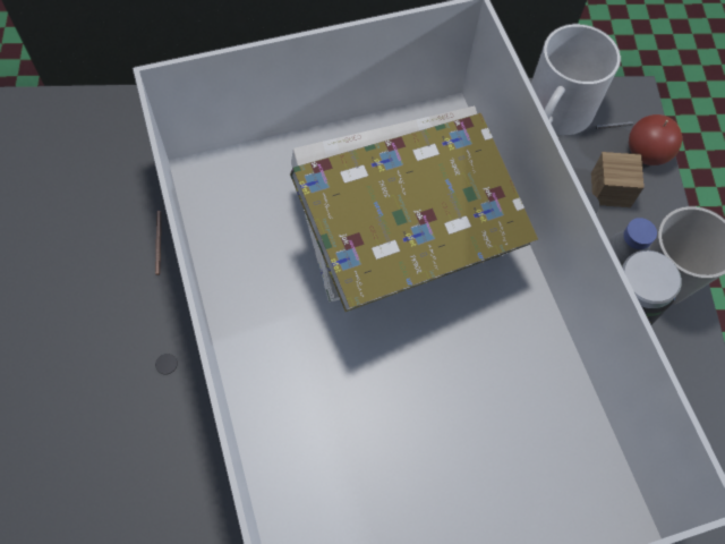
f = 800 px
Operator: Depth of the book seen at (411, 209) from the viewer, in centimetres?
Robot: Its depth is about 82.6 centimetres.
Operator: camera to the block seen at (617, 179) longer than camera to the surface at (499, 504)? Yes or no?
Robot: Yes.
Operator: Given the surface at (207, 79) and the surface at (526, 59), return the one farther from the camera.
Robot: The surface at (526, 59) lies farther out.
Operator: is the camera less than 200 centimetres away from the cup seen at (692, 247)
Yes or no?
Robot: Yes.
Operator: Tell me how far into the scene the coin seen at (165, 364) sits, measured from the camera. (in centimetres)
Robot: Around 87.3 centimetres.
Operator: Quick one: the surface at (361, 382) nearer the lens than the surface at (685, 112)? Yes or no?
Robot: Yes.
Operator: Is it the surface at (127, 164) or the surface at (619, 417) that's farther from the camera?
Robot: The surface at (127, 164) sits farther back.
